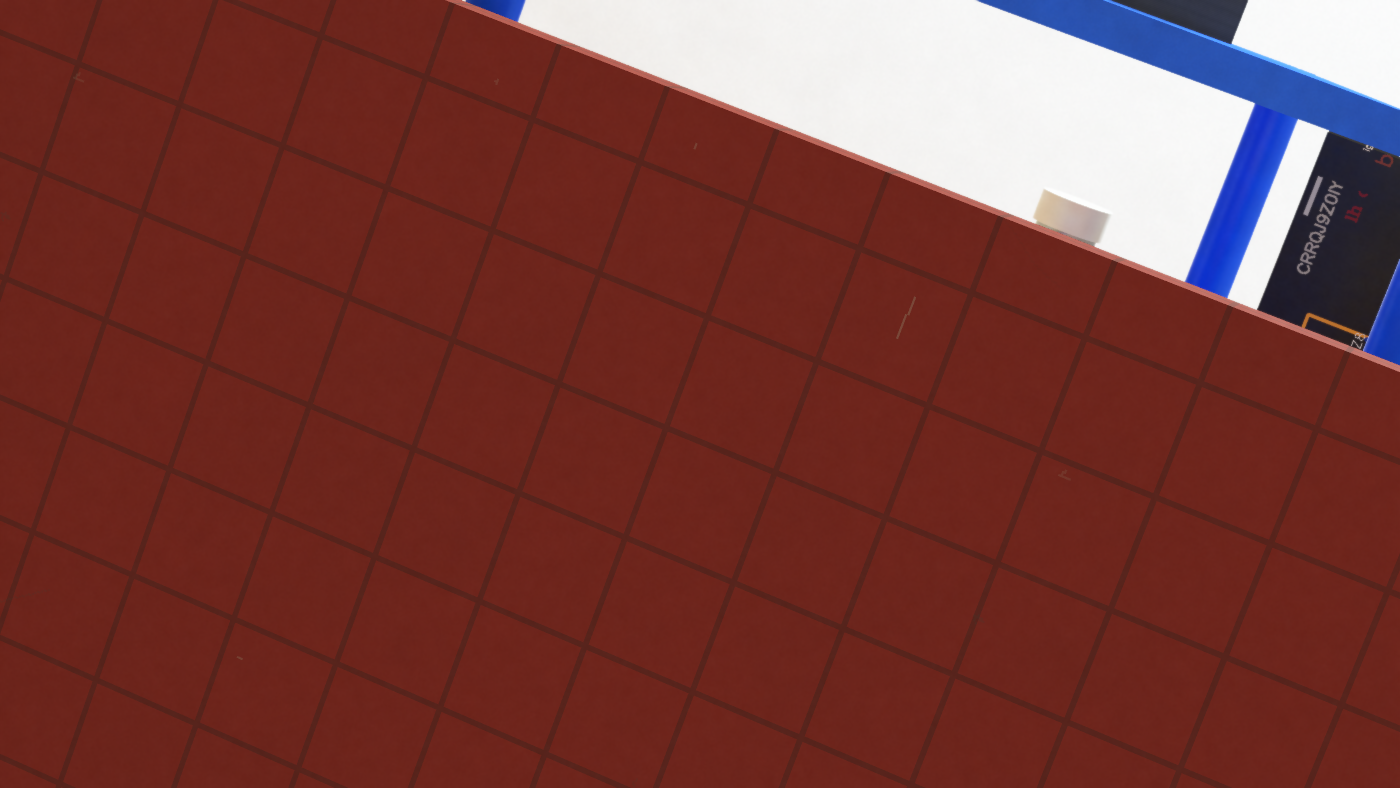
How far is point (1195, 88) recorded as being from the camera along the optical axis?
4080mm

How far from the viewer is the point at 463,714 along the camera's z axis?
893 mm

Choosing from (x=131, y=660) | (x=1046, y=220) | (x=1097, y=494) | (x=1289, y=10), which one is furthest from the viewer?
(x=1289, y=10)

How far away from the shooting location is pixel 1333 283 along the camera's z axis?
132.5 cm

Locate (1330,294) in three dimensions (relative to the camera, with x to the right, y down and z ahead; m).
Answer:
(0.237, -0.037, 1.325)

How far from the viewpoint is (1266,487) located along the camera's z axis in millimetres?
842

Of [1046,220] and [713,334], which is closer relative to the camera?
[713,334]

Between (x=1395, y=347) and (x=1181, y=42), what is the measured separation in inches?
4.36

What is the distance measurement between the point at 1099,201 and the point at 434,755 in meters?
3.262

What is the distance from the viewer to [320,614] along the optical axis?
35.46 inches

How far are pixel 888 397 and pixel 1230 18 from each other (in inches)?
11.89

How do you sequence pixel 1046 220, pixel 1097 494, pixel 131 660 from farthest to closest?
pixel 1046 220
pixel 131 660
pixel 1097 494

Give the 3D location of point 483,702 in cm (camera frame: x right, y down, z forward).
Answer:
(-5.5, 7.8, 89.2)

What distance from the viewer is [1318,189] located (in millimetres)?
1325

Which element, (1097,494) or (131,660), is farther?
(131,660)

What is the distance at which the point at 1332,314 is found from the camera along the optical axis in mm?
1326

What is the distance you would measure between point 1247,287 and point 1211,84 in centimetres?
314.6

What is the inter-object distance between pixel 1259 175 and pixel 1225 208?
0.016 metres

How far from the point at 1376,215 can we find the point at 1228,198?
0.465ft

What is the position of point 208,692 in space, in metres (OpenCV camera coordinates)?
(-0.127, 0.077, 0.909)

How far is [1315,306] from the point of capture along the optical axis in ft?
4.354

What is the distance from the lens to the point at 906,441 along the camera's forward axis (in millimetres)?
862
